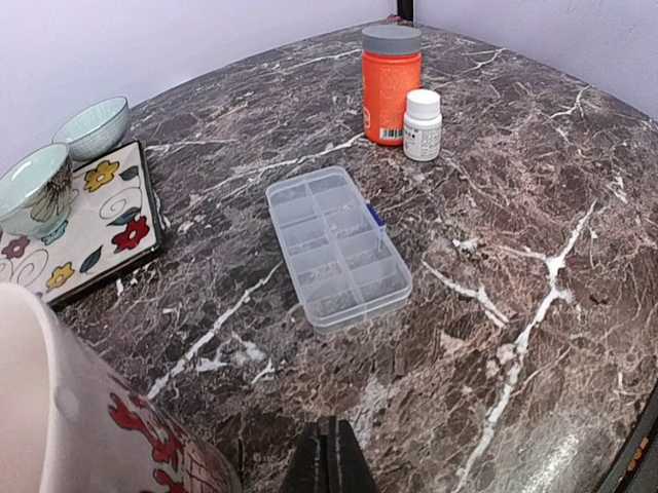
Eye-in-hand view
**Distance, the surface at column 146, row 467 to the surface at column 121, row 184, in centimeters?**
~32.9cm

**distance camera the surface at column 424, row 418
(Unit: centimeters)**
It's about 16.4cm away.

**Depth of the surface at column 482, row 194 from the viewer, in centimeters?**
Looks like 26.8cm.

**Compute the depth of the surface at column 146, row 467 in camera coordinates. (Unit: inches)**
Depth: 2.6in.

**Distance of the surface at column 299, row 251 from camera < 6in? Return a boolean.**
false

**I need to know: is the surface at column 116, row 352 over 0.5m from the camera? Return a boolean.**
false

